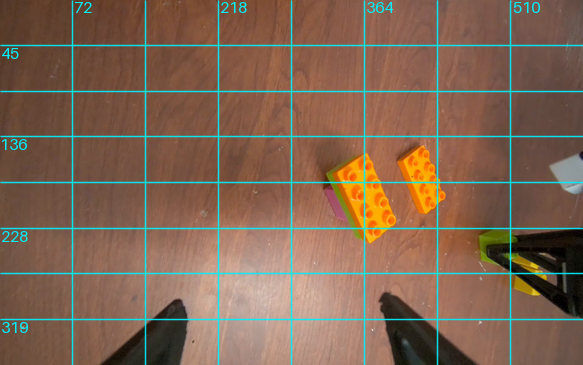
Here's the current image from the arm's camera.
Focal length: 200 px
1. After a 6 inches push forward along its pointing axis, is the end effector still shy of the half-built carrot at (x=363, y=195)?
no
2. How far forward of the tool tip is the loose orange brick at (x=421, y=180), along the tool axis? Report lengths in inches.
5.3
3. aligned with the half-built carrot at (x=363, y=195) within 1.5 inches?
no
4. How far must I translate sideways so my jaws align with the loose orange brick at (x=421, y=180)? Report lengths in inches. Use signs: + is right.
+5.6
